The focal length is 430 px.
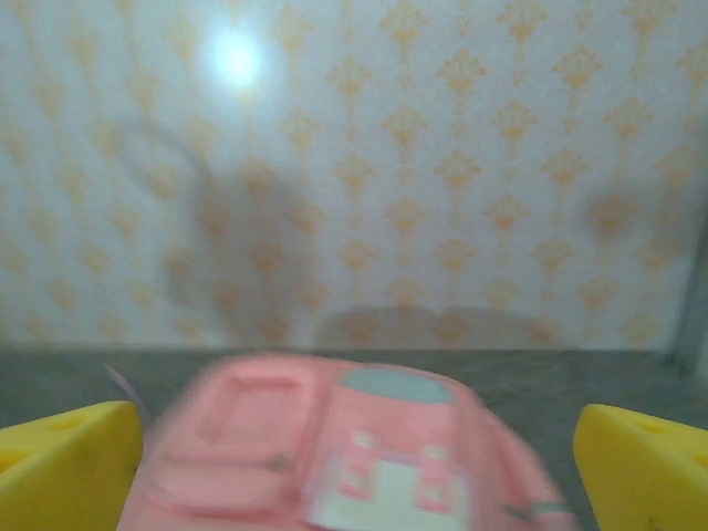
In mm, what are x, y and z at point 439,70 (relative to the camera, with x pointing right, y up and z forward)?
(103, 243, 546)

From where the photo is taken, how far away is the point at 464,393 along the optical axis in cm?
41.8

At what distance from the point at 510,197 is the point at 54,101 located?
0.654 meters

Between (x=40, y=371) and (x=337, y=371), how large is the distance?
1.754 ft

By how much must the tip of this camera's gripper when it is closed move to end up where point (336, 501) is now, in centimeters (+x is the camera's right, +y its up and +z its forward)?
(-1.6, -13.9, 21.8)

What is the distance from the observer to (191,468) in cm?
34.7

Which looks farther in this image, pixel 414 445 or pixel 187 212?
pixel 187 212

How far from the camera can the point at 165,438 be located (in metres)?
0.368

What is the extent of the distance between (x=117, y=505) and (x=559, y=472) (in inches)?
19.39

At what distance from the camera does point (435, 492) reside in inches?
12.70

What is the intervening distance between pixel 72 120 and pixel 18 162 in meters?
0.118

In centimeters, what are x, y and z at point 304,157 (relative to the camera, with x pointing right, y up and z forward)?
(-7.5, 14.5, 60.3)

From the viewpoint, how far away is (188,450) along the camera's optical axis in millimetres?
367

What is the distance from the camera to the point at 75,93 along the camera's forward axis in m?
0.597

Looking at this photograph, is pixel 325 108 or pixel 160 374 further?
pixel 160 374

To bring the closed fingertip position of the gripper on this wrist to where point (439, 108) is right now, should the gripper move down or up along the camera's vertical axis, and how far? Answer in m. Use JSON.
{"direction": "up", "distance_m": 0.235}

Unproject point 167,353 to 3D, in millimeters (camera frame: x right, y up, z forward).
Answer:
(-312, -150, 704)

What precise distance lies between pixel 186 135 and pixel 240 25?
0.164 m

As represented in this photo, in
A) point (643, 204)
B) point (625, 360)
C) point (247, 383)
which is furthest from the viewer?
point (625, 360)

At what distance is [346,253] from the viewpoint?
0.650m

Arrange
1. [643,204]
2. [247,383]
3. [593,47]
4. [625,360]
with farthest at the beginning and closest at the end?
1. [625,360]
2. [643,204]
3. [593,47]
4. [247,383]

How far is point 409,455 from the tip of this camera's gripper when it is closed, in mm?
287

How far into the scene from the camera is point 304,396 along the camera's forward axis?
0.417 m

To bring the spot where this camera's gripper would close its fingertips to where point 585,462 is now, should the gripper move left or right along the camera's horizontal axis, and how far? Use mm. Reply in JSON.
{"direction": "right", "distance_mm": 48}

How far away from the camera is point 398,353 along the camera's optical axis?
0.684 metres

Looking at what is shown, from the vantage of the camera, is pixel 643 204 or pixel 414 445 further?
pixel 643 204

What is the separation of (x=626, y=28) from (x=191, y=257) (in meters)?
0.660
